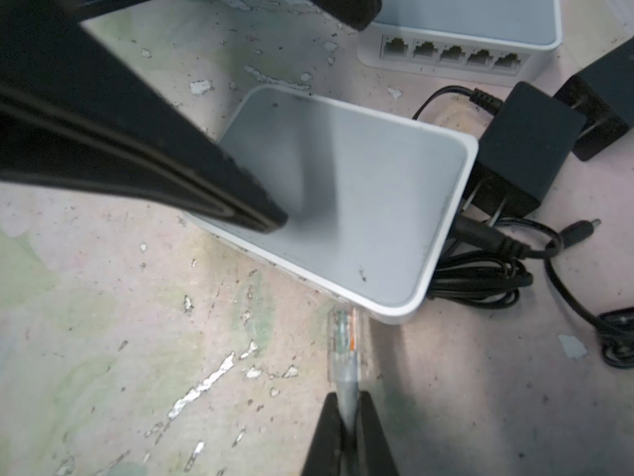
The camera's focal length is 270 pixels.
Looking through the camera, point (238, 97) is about 16.3 centimetres away.
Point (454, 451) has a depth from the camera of 10.1 centimetres.
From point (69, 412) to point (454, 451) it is 15.9 centimetres.
